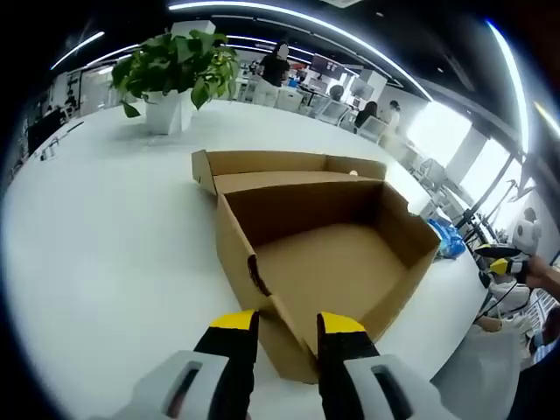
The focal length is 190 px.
1. Could you tell me how far apart the spot at pixel 412,283 and the spot at pixel 385,221 really are?
around 14.6 cm
2. What distance is the spot at pixel 412,283 from the camera at?
around 17.3 cm
3. Is it the spot at pixel 296,343 or the spot at pixel 385,221 that's closer to the camera?
the spot at pixel 296,343
4. distance from camera to the spot at pixel 420,127?
around 320.2 cm
5. in the picture how much farther away the spot at pixel 233,175 is than the spot at pixel 327,346
around 18.0 cm
6. For this image, is the spot at pixel 369,239 less than 50 cm away from the camera?
yep
7. Judging from the image, how far is the spot at pixel 233,175 from the spot at pixel 296,343?
around 23.2 cm
8. I'd like to know the distance between the spot at pixel 369,239 and the spot at pixel 420,127.
around 498.8 cm
